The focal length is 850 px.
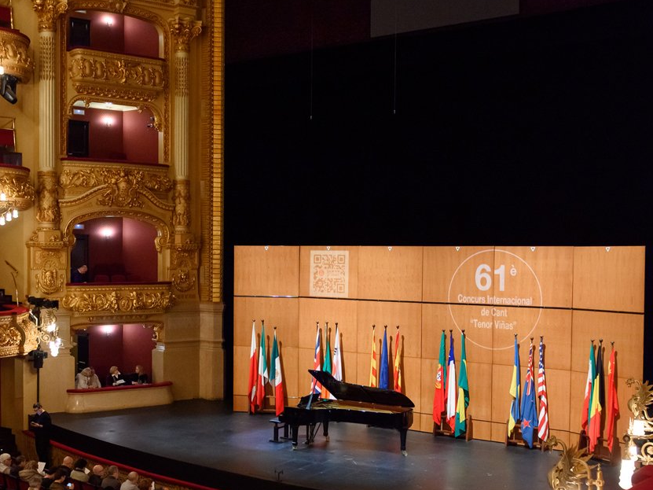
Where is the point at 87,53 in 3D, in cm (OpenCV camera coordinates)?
(-535, -427, 1894)

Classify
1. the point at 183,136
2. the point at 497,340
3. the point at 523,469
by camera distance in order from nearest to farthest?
the point at 523,469
the point at 497,340
the point at 183,136

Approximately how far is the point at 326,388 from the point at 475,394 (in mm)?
3123

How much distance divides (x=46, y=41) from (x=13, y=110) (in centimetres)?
173

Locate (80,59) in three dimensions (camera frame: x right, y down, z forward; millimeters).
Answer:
(-5496, -4136, 18888)

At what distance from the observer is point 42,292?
1801cm

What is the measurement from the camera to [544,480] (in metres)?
13.3

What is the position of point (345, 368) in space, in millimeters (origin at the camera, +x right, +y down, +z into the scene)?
(395, 2677, 18465)

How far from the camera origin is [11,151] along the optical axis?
18.0 m

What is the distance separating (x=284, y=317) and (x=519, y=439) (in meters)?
5.93

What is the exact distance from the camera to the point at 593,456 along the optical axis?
1507cm

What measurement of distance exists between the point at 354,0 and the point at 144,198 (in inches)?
253

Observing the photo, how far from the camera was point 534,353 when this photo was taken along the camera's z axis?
1615 cm

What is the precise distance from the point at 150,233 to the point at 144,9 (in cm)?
531

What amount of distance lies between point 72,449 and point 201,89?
9441 millimetres

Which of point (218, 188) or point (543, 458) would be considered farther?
point (218, 188)

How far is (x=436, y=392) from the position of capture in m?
17.2

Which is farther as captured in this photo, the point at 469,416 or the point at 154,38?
the point at 154,38

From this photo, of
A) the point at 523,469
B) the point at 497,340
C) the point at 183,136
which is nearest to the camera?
the point at 523,469

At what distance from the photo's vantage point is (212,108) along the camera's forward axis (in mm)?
20970

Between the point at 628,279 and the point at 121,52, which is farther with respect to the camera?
the point at 121,52

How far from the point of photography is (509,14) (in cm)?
1637

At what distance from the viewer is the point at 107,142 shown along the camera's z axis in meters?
21.3
